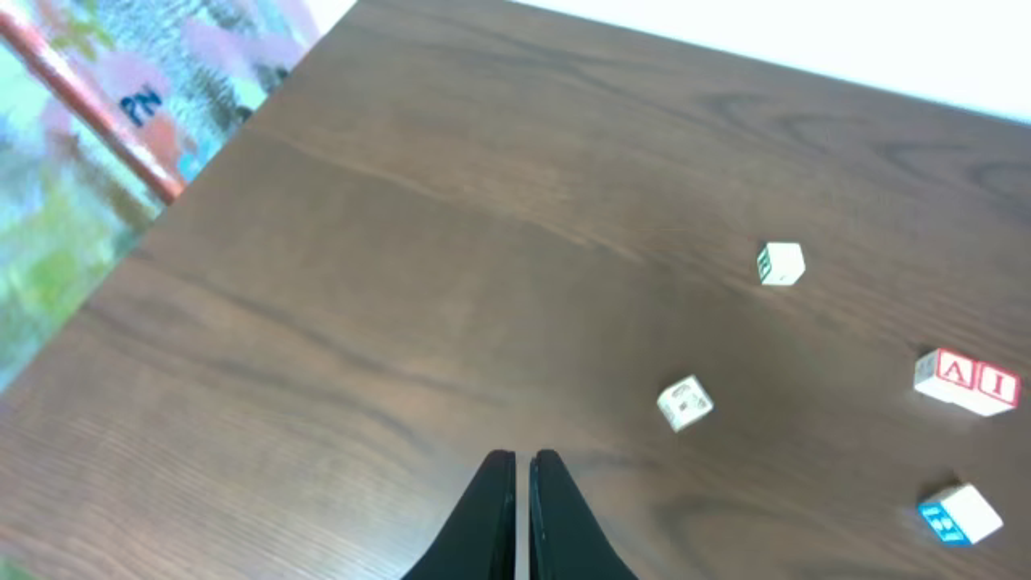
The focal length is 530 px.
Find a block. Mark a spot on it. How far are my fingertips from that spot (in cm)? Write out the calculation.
Where the fingertips would meet: at (514, 475), depth ≈ 9.5 cm
Block: at (685, 403), depth ≈ 42.7 cm
Forward = object depth - fingertip depth = 42.7 - 9.5 = 33.2 cm
Right of the fingertips ≈ 13.6 cm
Down from the fingertips ≈ 5.9 cm
Total distance = √(forward² + right² + down²) = √(33.2² + 13.6² + 5.9²) = 36.4 cm
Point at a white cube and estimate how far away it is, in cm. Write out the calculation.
Pixel: (782, 263)
Opposite edges: (781, 242), (781, 284)
Size in the image = 284 - 242 = 42 px
Physical size ≈ 4.0 cm
Depth = focal length · physical size / size in the image = 530 · 4.0 / 42 = 50.5 cm
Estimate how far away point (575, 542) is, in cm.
6.1
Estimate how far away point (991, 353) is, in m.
0.47
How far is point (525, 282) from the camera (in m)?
0.52
